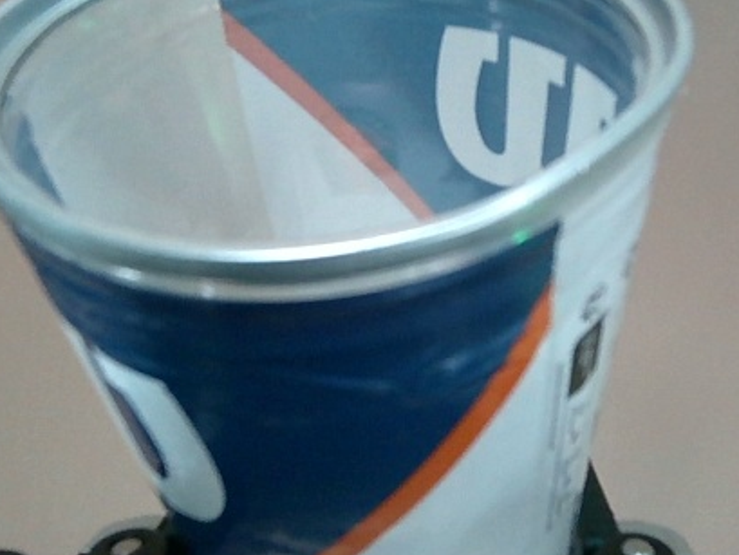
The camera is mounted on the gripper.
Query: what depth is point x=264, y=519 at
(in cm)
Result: Close to 9.0 cm.
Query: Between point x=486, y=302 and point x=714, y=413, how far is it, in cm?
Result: Straight line: 24.4 cm.
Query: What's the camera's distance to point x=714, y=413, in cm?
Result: I'd estimate 26.9 cm.
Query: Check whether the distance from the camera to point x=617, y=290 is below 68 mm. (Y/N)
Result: N
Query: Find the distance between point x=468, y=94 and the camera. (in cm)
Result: Looks like 13.0 cm.
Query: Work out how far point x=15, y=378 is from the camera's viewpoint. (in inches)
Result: Depth: 13.2 in.
